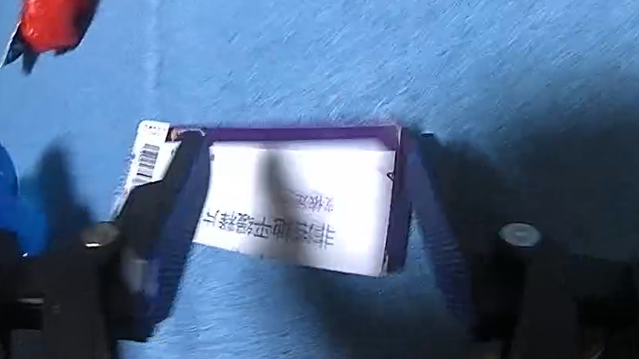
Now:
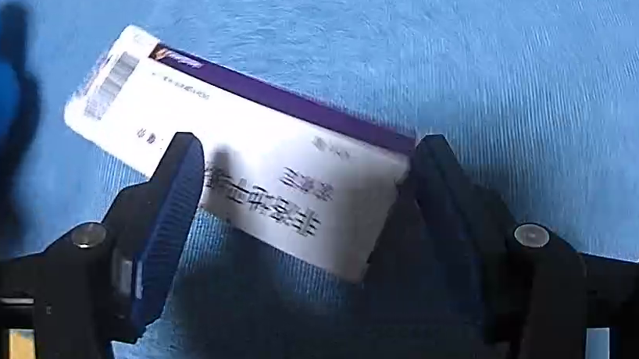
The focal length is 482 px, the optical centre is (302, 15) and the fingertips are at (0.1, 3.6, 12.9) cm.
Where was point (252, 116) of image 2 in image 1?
[248, 156]
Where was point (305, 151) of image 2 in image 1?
[296, 172]
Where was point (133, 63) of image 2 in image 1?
[155, 150]
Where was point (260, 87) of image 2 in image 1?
[242, 131]
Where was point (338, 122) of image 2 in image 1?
[305, 132]
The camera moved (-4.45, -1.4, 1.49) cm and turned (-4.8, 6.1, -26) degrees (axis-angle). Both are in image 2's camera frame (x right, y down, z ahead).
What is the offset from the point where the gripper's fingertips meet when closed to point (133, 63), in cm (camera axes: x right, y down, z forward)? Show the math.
Same point in image 1: (155, 150)
Lens distortion: too large to triangulate
Depth by eye ≈ 16.7 cm
Right of the camera ≈ -6.2 cm
Down from the camera ≈ 1.8 cm
Offset = (right, down, depth) − fingertips = (-6.2, 1.8, 16.7) − (0.1, 3.6, 12.9) = (-6.3, -1.8, 3.8) cm
Between the fingers? no
